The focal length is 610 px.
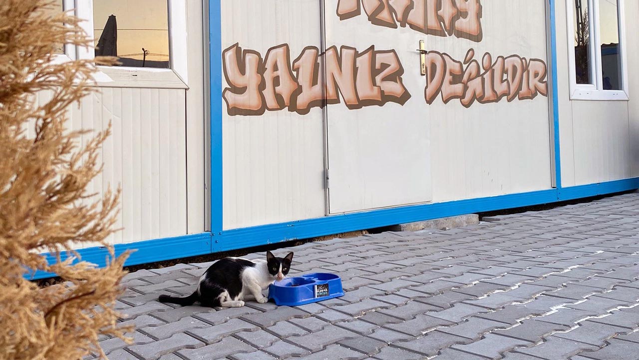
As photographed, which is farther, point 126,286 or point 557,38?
point 557,38

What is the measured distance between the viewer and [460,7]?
7.28 m

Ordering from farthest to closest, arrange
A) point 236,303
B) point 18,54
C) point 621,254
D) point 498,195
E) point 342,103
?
point 498,195 > point 342,103 > point 621,254 > point 236,303 > point 18,54

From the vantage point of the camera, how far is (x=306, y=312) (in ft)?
11.4

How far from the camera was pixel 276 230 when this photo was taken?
5469mm

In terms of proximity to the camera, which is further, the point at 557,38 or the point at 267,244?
the point at 557,38

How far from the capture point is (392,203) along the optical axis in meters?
6.38

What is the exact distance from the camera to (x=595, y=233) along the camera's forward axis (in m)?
6.13

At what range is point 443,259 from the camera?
16.4 ft

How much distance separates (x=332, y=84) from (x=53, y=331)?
478cm

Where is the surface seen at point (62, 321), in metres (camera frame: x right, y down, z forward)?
(-0.59, 0.32, 1.40)

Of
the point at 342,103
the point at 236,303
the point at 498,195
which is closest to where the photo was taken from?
the point at 236,303

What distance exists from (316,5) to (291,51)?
0.57 meters

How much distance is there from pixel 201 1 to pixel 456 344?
137 inches

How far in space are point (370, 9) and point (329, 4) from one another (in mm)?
589

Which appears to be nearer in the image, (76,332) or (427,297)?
(76,332)

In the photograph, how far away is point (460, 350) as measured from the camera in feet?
9.12

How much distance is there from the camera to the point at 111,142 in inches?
177

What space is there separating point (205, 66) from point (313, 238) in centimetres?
199

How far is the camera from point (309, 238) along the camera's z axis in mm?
5922

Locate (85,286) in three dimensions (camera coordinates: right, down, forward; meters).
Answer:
(-0.54, 0.25, 1.41)

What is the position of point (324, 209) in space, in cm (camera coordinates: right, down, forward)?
(5, 28, 584)

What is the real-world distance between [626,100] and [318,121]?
635 cm
